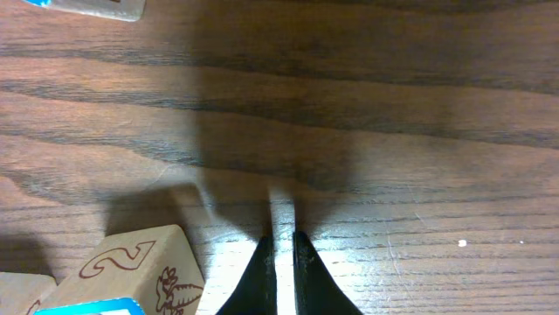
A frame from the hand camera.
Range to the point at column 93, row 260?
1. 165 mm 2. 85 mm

2. 85 mm

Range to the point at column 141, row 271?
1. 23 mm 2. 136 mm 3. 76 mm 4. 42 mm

3. 76 mm

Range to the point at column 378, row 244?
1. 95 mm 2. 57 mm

1. 95 mm

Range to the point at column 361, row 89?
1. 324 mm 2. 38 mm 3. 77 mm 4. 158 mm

3. 77 mm

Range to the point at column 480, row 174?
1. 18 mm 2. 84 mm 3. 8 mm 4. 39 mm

2. 84 mm

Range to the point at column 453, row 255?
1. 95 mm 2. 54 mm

1. 95 mm

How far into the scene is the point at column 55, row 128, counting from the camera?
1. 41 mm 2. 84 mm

2. 84 mm

